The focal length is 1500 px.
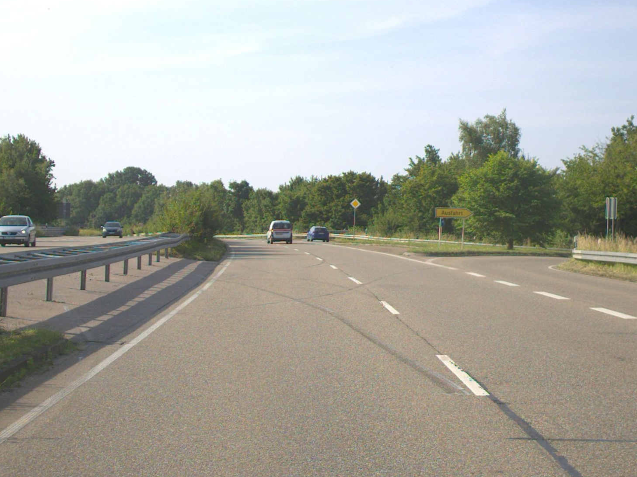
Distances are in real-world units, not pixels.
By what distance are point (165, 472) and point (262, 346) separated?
9001 mm

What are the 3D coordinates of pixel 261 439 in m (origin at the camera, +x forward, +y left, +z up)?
(10.41, 0.39, -1.39)

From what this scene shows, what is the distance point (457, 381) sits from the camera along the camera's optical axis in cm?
1413

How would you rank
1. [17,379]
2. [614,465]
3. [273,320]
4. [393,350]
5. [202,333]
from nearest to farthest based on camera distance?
[614,465] < [17,379] < [393,350] < [202,333] < [273,320]

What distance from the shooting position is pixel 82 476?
899cm

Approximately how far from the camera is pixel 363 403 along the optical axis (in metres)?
12.5

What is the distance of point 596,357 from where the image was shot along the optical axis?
1691 centimetres

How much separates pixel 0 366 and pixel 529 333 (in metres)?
8.60

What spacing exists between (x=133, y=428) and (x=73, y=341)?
6345 millimetres

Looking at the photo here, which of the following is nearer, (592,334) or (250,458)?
(250,458)

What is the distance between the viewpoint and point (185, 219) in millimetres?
62778

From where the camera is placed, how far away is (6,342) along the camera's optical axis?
16.4m

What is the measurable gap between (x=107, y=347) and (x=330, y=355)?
9.25 ft

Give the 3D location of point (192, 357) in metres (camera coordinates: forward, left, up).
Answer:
(16.73, 1.41, -1.31)

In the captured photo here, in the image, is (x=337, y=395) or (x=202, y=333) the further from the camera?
(x=202, y=333)

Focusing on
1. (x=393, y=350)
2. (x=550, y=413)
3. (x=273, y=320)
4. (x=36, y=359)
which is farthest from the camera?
(x=273, y=320)

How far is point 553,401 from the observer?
499 inches

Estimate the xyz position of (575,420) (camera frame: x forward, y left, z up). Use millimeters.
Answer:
(11494, -1979, -1391)

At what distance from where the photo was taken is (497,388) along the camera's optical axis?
1371 centimetres

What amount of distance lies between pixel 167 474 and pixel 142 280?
24.9 m

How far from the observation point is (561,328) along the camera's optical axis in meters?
21.1

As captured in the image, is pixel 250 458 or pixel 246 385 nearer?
pixel 250 458

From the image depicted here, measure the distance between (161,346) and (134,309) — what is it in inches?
261
